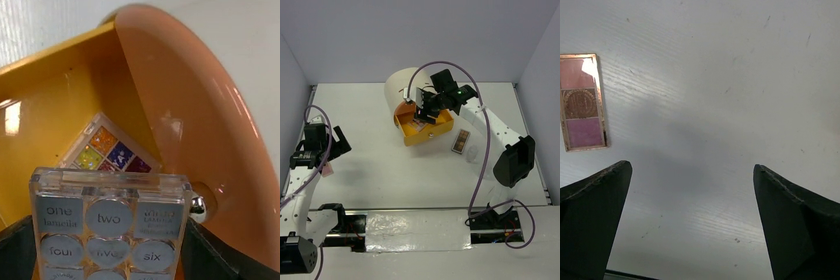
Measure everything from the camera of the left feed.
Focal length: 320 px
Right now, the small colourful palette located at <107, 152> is 11.7 centimetres from the gripper tips.
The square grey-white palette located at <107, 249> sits 1.5 centimetres from the gripper's fingertips.
